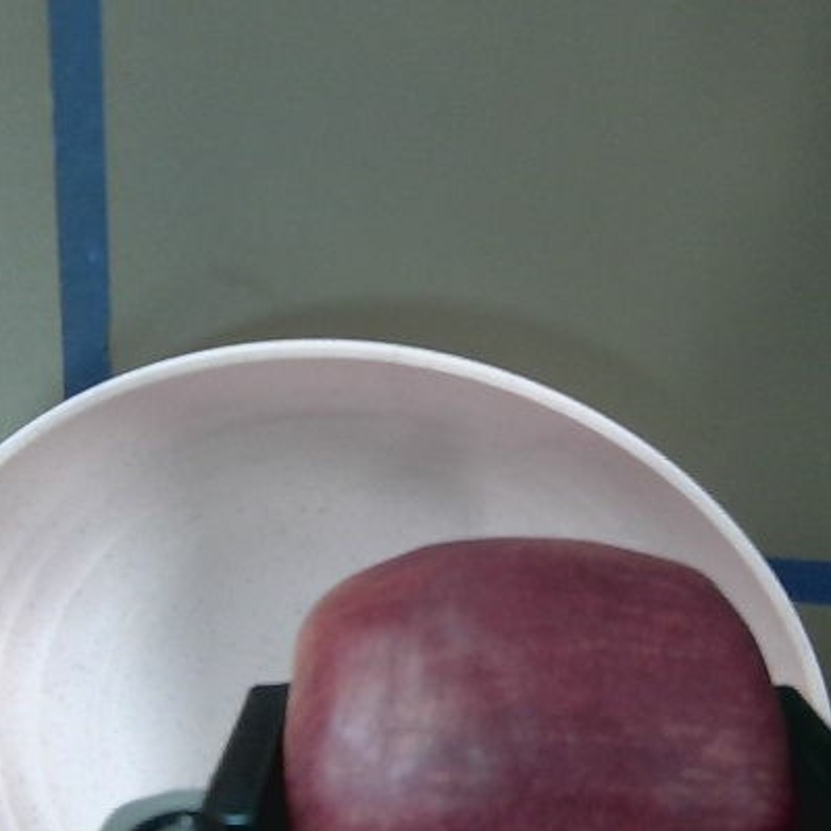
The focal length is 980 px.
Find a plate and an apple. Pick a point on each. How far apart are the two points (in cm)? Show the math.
Plate: pixel (86, 609), depth ≈ 20.9 cm
Apple: pixel (544, 807), depth ≈ 11.5 cm
Offset in the image plane ≈ 9.0 cm
Depth offset = 20.9 - 11.5 = 9.4 cm
Total distance = √(offset in the image plane² + depth offset²) = √(9.0² + 9.4²) = 13.0 cm
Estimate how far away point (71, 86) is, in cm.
18.4
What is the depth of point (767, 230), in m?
0.188
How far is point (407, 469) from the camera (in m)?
0.196
